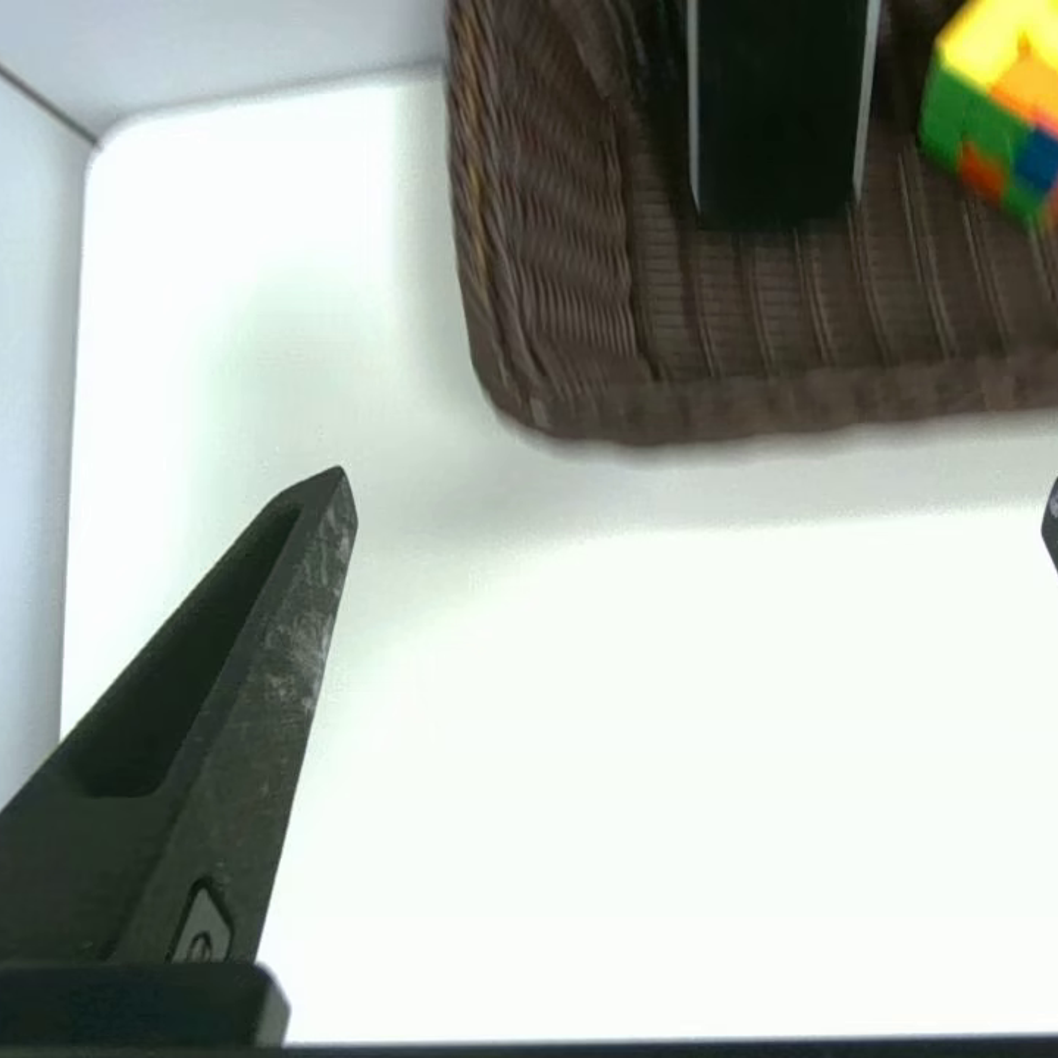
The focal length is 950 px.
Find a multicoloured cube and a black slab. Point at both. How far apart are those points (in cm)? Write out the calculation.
Multicoloured cube: pixel (1052, 90), depth ≈ 29.3 cm
Black slab: pixel (776, 103), depth ≈ 31.3 cm
Difference in the image plane ≈ 8.3 cm
Depth difference = 31.3 − 29.3 = 2.0 cm
Total distance = √(difference in the image plane² + depth difference²) = √(8.3² + 2.0²) = 8.5 cm
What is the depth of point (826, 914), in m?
0.330
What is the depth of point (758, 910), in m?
0.334
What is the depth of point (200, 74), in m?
0.412
